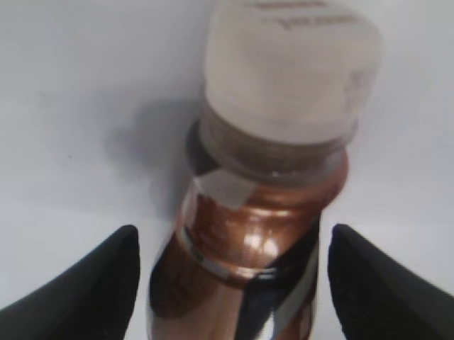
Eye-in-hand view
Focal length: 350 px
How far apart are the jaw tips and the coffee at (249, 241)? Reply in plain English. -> The coffee at (249, 241) sits 43 mm from the gripper's fingertips.
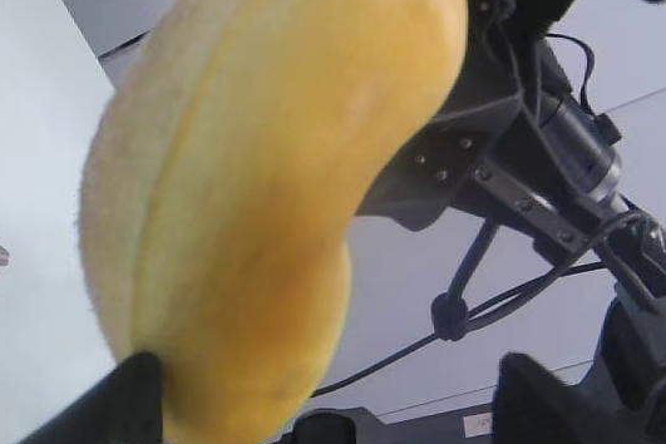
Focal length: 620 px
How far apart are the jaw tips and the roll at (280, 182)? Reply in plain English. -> The roll at (280, 182) sits 47 mm from the gripper's fingertips.
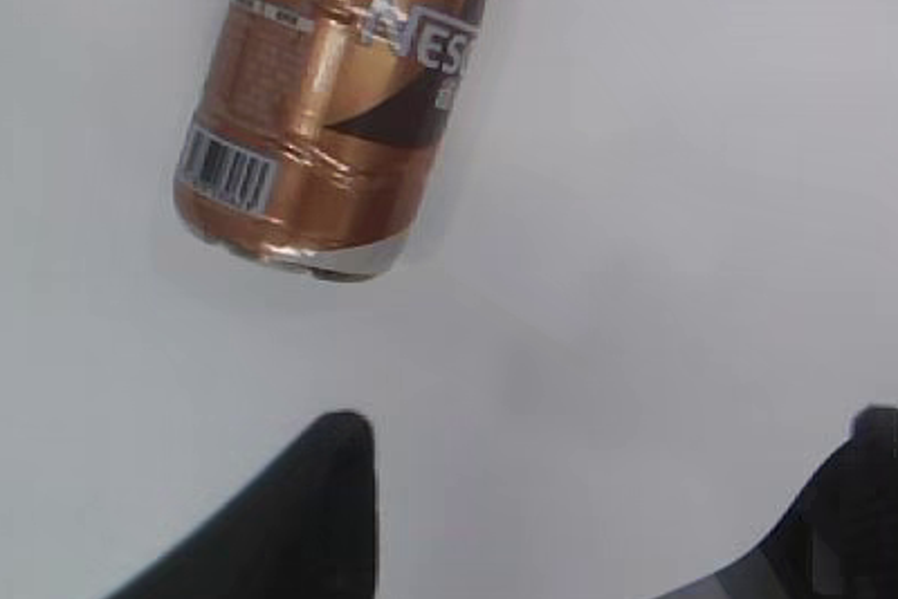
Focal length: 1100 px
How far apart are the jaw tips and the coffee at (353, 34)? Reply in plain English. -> The coffee at (353, 34) sits 154 mm from the gripper's fingertips.
